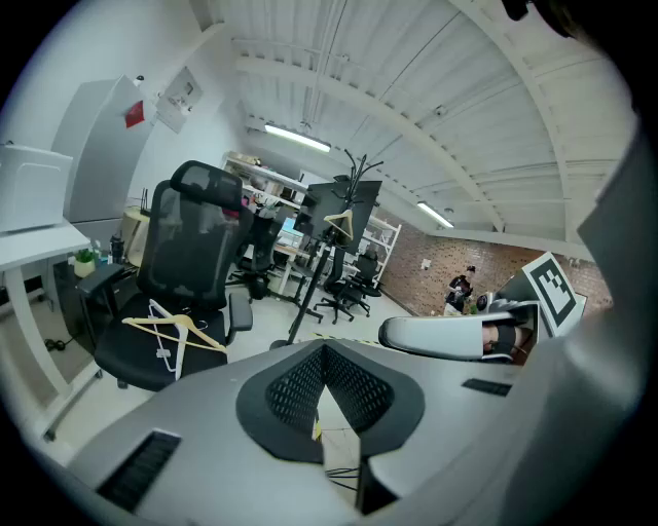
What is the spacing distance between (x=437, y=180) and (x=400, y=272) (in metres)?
3.35

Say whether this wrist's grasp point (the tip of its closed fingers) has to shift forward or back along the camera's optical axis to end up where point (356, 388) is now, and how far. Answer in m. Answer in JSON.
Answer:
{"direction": "back", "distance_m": 0.041}

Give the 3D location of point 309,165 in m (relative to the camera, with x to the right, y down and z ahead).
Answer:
(-0.339, -2.118, 3.254)

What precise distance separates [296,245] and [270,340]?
1406 millimetres

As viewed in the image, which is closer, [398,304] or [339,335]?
[339,335]

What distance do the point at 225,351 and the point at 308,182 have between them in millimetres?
4456

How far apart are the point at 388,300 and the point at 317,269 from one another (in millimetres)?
4263

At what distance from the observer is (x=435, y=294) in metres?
3.61

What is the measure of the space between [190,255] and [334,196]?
1.42 meters

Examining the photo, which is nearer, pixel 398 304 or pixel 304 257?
pixel 304 257

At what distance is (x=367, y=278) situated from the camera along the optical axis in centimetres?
315.0

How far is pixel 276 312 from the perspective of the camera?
1.77m

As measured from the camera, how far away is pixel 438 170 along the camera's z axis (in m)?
2.14

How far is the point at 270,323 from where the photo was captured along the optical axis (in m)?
1.55

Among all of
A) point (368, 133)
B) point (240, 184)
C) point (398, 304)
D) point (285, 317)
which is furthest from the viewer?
point (398, 304)

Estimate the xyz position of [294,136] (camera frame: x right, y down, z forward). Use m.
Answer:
(-0.494, -2.003, 2.140)

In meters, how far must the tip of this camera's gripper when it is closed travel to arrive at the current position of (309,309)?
1.93

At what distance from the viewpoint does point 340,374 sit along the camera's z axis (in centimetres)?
8.3

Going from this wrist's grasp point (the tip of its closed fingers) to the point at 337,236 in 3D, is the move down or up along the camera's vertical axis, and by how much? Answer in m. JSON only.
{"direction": "up", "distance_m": 0.216}

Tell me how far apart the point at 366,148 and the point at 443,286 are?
3770mm

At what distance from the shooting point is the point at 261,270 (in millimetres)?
1758

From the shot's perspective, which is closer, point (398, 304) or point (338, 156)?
point (338, 156)

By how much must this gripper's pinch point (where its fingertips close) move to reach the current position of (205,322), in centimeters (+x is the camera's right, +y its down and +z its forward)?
(-56.2, 24.5, 47.6)

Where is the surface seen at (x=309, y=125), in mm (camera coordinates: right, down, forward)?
(-215, -1931, 1856)

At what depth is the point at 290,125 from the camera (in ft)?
8.12

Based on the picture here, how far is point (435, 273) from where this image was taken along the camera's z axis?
12.551 feet

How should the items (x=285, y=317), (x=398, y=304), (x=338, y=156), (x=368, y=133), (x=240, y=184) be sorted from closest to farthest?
(x=240, y=184) < (x=285, y=317) < (x=368, y=133) < (x=338, y=156) < (x=398, y=304)
